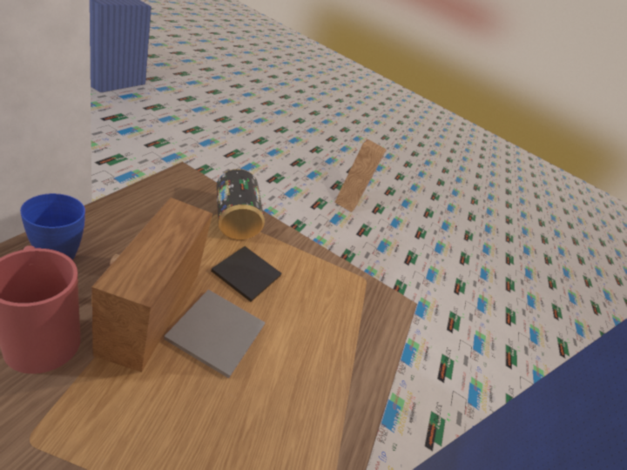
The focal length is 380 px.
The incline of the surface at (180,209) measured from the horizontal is 0°.
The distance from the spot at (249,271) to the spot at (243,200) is 11.3 cm.
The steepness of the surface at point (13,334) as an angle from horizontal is 90°.
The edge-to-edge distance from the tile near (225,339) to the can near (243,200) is 11.6 cm.
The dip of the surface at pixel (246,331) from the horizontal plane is 0°.
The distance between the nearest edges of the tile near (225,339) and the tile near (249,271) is 2.3 cm.
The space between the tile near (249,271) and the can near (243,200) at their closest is 1.6 cm.
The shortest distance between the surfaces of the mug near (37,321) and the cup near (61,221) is 3.4 cm.
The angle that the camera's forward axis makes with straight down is 53°.
